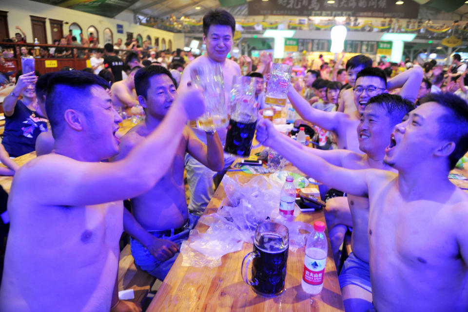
Depth of point column 86, row 131 from the viewer? No need to be exact. Reply in plain English.
I'd say 90 cm.
Is the camera more than 40 cm away from the beer mug with handle seen at column 242, row 117?
Yes.
So how far away from us is the eyeglasses in this picture? No need to be exact. Reply in plain English.
It's roughly 164 cm from the lens.
Distance of point column 38, row 200 from the lens? No need to be exact. Reply in plain English.
It's 81 cm away.
